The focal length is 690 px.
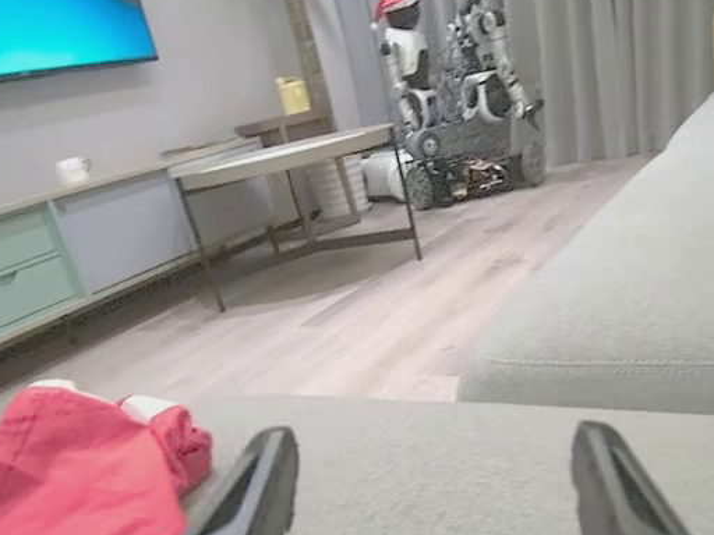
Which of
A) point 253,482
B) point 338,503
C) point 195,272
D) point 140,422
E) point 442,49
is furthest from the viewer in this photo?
point 442,49

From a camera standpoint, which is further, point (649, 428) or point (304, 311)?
point (304, 311)

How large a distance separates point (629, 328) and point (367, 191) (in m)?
3.376

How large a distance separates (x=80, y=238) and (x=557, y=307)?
81.65 inches

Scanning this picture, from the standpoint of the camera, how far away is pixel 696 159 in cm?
113.7

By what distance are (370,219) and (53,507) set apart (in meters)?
3.180

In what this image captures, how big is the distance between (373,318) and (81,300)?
1.045m

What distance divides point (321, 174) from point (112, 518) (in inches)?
128.83

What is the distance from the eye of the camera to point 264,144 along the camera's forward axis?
3.198m

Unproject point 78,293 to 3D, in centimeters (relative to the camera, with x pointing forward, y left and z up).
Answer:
(238.0, 91.0, -9.4)

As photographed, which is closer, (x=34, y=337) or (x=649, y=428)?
(x=649, y=428)

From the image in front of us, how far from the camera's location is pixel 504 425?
426mm

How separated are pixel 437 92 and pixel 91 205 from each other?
193.0cm

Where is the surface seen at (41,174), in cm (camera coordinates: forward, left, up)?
(259.6, 109.1, 30.8)

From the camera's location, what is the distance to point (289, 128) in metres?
3.312

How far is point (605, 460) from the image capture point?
0.297 ft

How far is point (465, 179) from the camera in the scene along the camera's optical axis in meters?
3.432

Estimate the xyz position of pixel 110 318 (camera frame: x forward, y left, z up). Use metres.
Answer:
(2.767, 0.945, -0.205)

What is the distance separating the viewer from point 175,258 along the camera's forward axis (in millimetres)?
2712

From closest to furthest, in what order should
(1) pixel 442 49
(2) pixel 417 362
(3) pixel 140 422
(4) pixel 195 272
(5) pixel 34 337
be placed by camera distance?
(3) pixel 140 422 → (2) pixel 417 362 → (5) pixel 34 337 → (4) pixel 195 272 → (1) pixel 442 49

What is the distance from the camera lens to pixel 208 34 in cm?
335.7

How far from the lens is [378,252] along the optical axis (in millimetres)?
2790

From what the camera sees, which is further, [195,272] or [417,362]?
[195,272]
